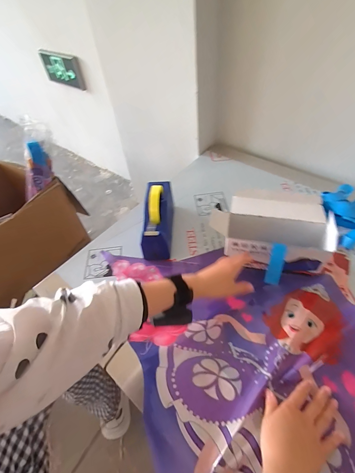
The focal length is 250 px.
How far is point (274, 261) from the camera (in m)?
0.488
